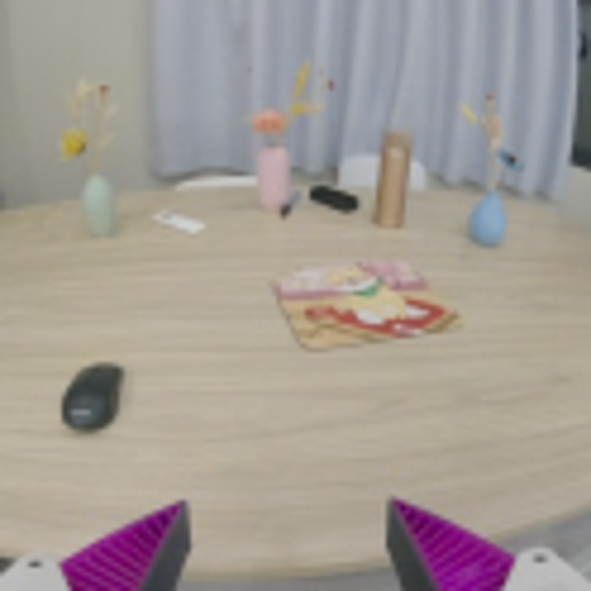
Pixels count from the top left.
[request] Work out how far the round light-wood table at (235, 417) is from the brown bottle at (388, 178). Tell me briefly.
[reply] About 24.1 inches, straight-line.
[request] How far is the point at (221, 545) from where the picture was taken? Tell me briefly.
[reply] The point at (221, 545) sits about 11.6 inches away.
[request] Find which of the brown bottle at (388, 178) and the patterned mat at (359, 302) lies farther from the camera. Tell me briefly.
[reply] That's the brown bottle.
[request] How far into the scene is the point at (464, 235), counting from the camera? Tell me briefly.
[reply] Somewhere near 35.5 inches.
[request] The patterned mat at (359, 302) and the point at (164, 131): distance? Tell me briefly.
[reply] Around 41.5 inches, point to point.
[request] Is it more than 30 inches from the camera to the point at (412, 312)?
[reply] nope
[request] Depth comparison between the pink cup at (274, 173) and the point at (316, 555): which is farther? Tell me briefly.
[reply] The pink cup at (274, 173) is the more distant one.
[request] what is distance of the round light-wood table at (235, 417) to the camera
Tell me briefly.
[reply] It's about 16.6 inches away.
